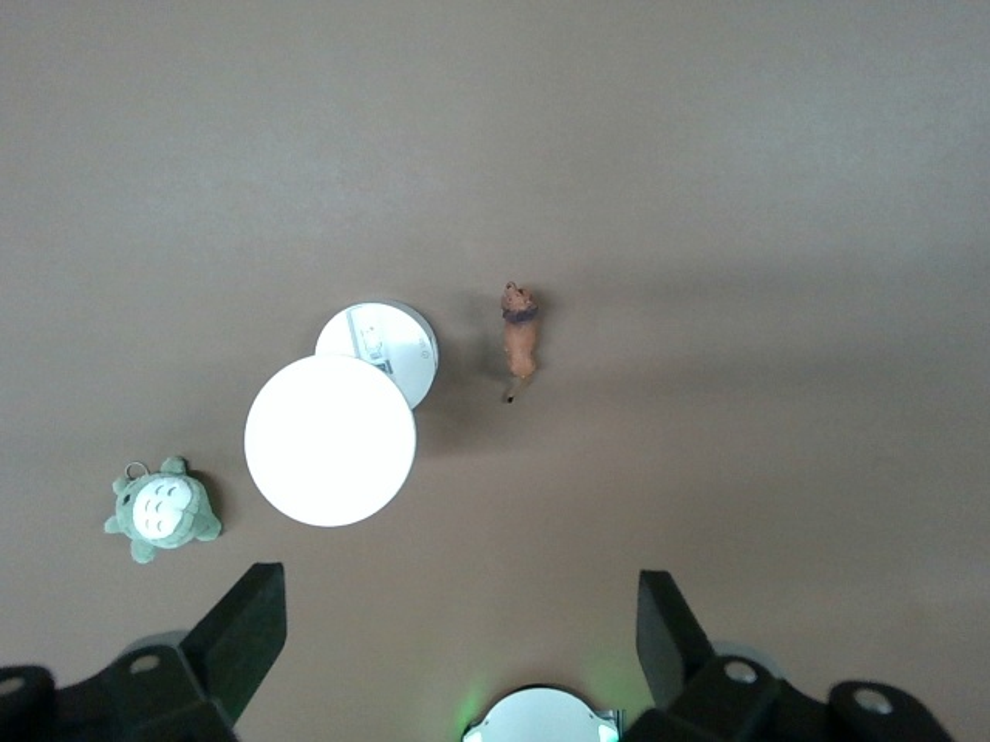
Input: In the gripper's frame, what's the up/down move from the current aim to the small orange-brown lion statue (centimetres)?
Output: 9.1 cm up
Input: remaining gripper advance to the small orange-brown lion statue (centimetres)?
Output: about 37.7 cm
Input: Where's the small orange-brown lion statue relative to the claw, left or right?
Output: right
